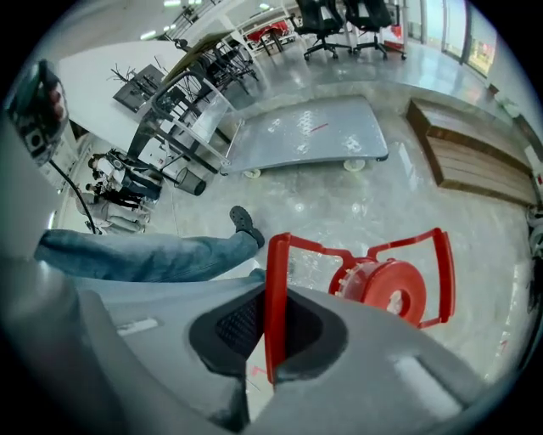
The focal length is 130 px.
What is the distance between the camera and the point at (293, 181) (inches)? 33.5
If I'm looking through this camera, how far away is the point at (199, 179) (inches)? 49.2
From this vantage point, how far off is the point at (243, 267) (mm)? 855
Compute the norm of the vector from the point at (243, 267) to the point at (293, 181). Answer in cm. 69.1
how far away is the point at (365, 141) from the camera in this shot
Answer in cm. 52.5
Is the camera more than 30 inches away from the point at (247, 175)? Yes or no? Yes.
